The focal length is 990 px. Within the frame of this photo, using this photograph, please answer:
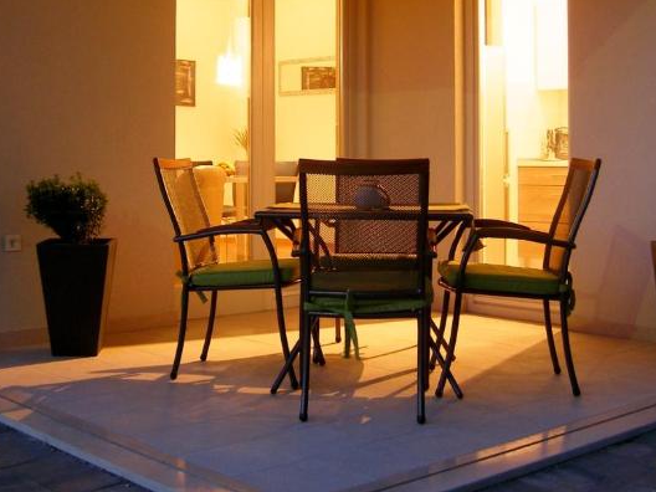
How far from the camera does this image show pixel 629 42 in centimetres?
536

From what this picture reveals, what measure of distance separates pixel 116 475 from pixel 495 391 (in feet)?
5.62

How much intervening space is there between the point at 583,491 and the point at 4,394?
2.31 m

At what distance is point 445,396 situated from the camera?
411cm

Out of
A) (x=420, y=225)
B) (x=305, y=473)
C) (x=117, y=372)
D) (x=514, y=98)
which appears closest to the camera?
(x=305, y=473)

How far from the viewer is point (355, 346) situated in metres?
4.77

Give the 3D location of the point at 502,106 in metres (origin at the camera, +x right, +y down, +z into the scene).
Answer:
(1.15, -0.93, 6.56)

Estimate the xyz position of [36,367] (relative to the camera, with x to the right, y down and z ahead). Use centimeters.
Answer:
(-135, 56, 461)

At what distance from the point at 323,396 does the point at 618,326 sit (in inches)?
83.4

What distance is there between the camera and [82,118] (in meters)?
5.26

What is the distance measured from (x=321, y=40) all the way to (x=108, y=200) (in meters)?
1.98

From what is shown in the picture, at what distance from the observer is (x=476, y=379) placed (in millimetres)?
4436

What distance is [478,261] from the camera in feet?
21.2

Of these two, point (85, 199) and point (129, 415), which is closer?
point (129, 415)

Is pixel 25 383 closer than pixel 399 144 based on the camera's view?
Yes

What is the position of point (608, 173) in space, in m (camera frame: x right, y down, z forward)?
(1.53, -0.40, 5.48)

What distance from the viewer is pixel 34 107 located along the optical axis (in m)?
5.06

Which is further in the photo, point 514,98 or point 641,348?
point 514,98

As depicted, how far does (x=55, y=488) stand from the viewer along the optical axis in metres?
3.04

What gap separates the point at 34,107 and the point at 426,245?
2.36 m

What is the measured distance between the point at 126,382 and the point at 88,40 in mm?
1964

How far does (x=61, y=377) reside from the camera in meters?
4.42

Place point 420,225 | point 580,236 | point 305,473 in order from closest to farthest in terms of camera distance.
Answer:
1. point 305,473
2. point 420,225
3. point 580,236
